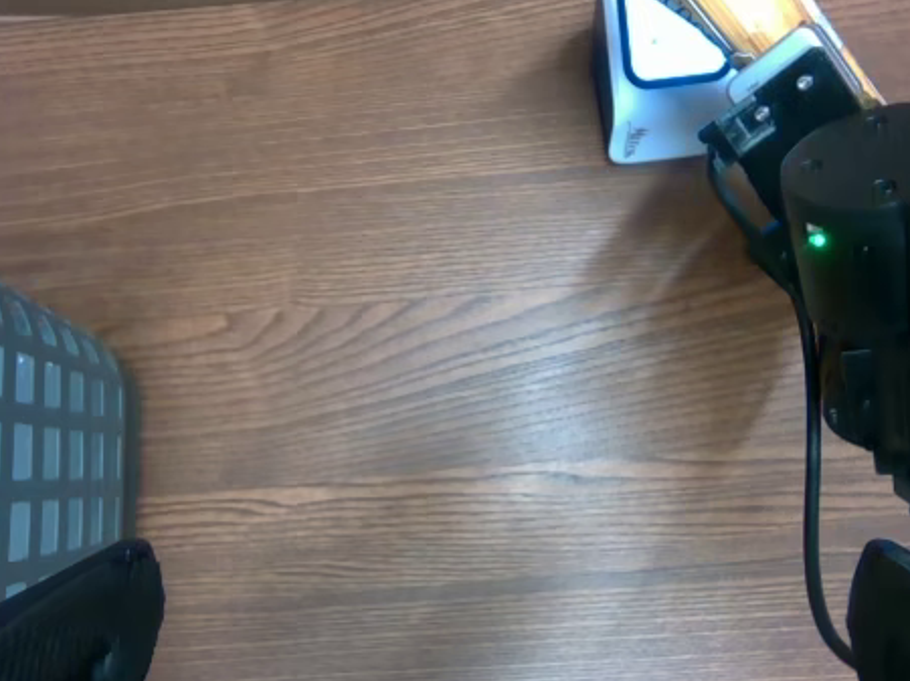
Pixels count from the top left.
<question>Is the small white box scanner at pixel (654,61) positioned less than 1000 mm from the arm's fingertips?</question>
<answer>Yes</answer>
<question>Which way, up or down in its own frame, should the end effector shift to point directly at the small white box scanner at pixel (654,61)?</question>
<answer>Up</answer>
